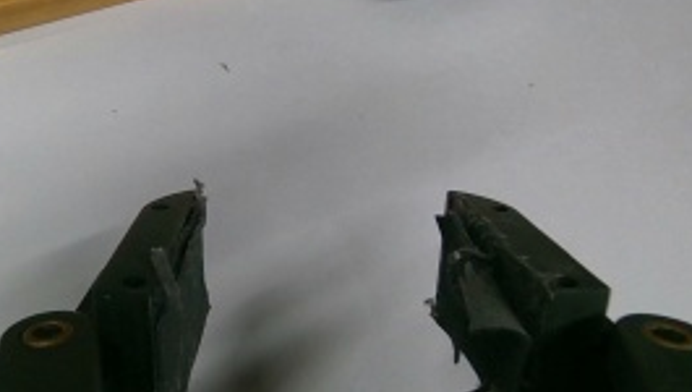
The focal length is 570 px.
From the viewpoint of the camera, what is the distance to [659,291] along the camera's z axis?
161 mm

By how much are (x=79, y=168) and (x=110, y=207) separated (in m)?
0.013

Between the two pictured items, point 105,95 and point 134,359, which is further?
point 105,95

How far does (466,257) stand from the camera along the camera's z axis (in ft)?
0.302

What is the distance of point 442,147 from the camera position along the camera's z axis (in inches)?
6.41

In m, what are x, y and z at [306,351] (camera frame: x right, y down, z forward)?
(-0.009, 0.035, 0.127)

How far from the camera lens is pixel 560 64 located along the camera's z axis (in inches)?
7.49

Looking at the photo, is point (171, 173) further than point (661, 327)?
Yes

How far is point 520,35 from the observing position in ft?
0.629

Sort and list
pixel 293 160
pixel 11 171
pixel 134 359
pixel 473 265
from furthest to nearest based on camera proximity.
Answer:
pixel 293 160
pixel 11 171
pixel 473 265
pixel 134 359

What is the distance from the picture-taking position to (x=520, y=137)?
172mm

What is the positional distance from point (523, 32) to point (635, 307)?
91 mm

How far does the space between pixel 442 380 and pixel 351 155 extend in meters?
0.061

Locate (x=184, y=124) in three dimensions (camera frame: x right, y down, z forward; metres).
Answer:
(-0.042, -0.019, 0.143)

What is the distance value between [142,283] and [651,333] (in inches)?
2.49

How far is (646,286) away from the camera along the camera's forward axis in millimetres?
161

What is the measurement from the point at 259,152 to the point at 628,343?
9.8 cm

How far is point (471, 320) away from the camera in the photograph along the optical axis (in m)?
0.085

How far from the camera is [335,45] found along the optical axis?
16.9cm

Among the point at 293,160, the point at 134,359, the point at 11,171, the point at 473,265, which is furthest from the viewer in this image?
the point at 293,160

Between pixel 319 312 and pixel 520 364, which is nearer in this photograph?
pixel 520 364

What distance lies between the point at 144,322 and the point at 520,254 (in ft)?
0.172

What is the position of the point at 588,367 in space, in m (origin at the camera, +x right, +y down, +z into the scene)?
(0.031, 0.022, 0.077)
